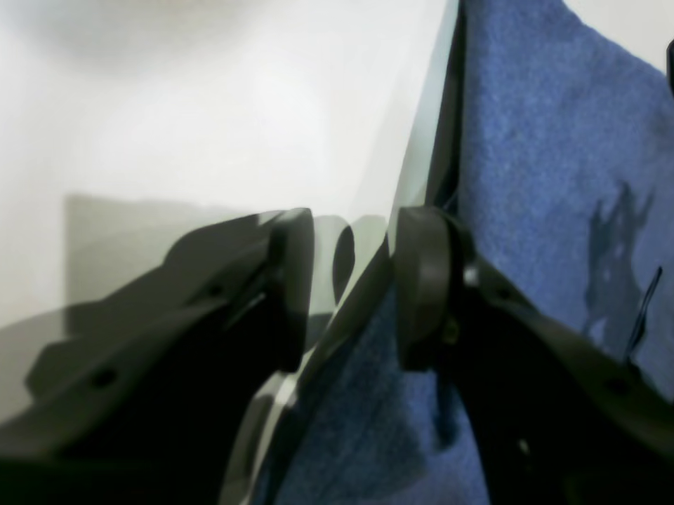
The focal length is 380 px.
> does the surface at x=196, y=253 sit closer to the lens than the surface at x=461, y=95 does
Yes
> Which sits further from the lens, the surface at x=55, y=346 or the surface at x=486, y=34? Reply in plain English.
Between the surface at x=486, y=34 and the surface at x=55, y=346, the one lying at greater depth is the surface at x=486, y=34.
> depth from camera for the surface at x=172, y=55
Give it in cm. Reply in plain English.
From the viewpoint of this photo, the surface at x=172, y=55 is 9.7 centimeters away.
> So how far away from us is the surface at x=135, y=144 in this picture in cm? Reply in plain English.
The surface at x=135, y=144 has a depth from the camera of 9.6 centimeters.
> Distance of the surface at x=135, y=144 relative to the surface at x=486, y=34 in cm? Reply in plain English.
Between the surface at x=486, y=34 and the surface at x=135, y=144, the distance is 13.2 centimeters.
> is the surface at x=69, y=57 closer than 5 centimeters to the camera
No
> What's the distance between the surface at x=172, y=55 and the surface at x=196, y=253 in cm? Reply in plain English.
Taking depth into account, the surface at x=172, y=55 and the surface at x=196, y=253 are 5.0 centimeters apart.
